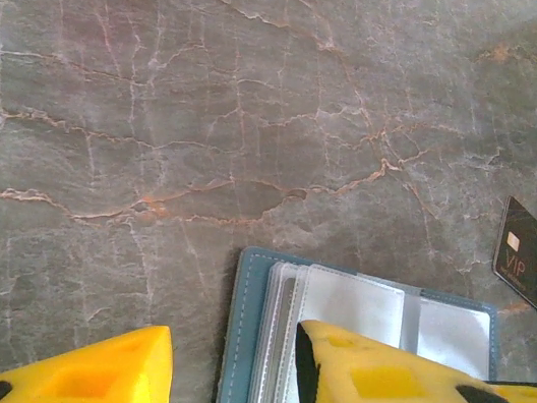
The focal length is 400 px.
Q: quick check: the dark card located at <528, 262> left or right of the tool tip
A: right
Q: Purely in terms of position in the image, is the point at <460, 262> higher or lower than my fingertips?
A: higher
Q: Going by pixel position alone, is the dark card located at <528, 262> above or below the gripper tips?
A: above
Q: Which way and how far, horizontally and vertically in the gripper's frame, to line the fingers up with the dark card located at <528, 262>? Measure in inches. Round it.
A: right by 7 inches, down by 3 inches
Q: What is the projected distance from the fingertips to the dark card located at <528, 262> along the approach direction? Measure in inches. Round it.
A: ~5 inches
